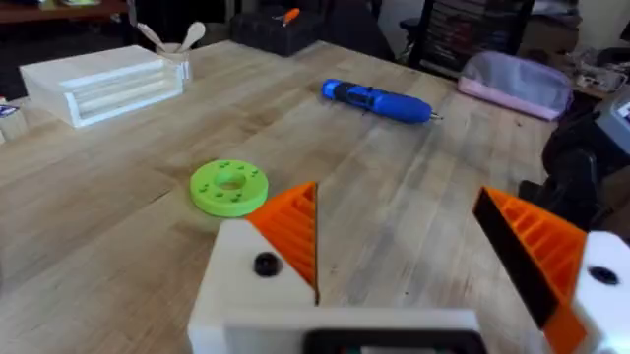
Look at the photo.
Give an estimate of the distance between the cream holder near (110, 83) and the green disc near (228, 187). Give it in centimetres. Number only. 28.1
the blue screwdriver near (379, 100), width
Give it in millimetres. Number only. 43
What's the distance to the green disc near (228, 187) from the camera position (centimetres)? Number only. 43.8
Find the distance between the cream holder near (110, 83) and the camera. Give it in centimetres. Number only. 54.7
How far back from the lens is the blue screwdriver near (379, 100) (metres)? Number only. 0.660
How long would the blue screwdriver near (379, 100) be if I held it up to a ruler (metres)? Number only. 0.250
